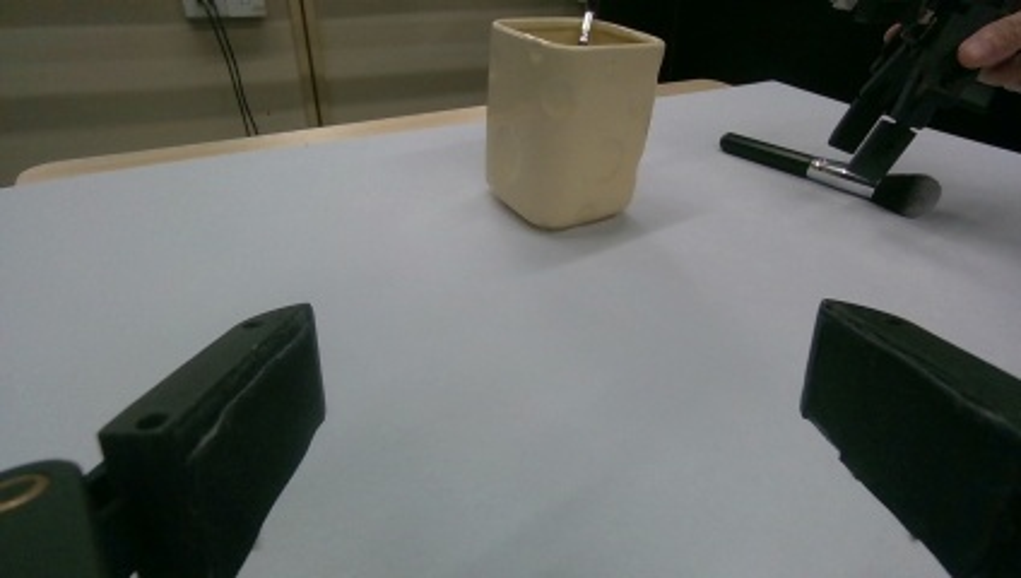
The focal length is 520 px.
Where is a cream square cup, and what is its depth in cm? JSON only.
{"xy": [571, 92], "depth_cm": 27.1}
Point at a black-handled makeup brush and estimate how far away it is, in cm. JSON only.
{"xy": [906, 193], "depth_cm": 37.3}
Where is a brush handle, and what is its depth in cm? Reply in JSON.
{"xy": [757, 150], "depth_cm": 44.1}
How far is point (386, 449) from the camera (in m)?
0.192
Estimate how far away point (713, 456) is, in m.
0.198
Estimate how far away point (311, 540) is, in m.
0.163
